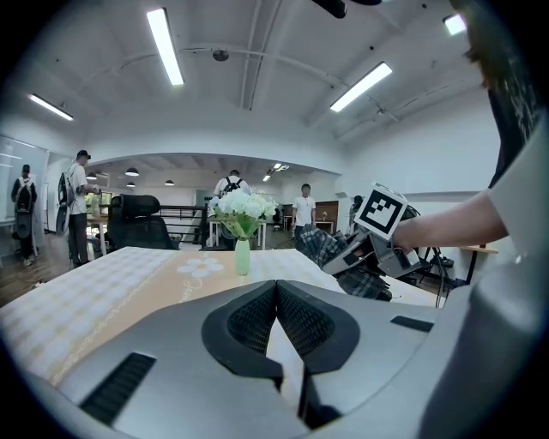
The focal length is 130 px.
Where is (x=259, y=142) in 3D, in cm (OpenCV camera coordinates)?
(-36.9, -186.7, 290.3)

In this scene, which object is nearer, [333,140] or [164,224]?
[164,224]

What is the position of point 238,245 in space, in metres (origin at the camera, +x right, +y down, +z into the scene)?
(-0.127, 0.094, 0.437)

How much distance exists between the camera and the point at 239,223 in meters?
0.393

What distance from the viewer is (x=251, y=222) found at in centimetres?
39.4

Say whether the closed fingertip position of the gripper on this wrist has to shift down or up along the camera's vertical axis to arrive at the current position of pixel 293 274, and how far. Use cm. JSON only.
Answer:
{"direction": "down", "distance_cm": 16.5}

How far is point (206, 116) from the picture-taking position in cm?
246.1

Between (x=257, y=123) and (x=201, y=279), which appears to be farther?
(x=257, y=123)

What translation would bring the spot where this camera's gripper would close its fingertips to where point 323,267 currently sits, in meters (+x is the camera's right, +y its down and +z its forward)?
(0.094, 0.047, 0.141)

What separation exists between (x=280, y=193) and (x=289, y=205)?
819 millimetres

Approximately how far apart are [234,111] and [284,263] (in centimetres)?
370.8

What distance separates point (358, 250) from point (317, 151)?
386.7 cm

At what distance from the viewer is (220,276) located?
1.377 ft

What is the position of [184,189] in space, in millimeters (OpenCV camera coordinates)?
(-3995, -1329, 5044)

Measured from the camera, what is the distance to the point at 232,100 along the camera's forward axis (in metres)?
2.493

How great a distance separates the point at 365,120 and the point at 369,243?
12.988 ft

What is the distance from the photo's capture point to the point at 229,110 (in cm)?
259.5

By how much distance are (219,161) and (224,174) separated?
65.0cm

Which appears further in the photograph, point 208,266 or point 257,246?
point 257,246

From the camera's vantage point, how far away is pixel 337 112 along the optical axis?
256.7cm

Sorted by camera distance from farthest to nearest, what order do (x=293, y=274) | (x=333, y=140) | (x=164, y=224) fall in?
1. (x=333, y=140)
2. (x=164, y=224)
3. (x=293, y=274)

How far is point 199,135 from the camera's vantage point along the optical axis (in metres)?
2.485

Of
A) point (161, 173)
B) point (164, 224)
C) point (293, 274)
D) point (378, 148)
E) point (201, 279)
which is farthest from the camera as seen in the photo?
point (161, 173)

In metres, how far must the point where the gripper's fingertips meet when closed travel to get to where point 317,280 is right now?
0.399

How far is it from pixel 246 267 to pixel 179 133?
3.610m

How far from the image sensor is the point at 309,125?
3160 millimetres

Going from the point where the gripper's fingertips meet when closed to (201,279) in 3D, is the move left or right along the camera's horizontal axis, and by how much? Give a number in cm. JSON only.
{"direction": "left", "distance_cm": 25.8}
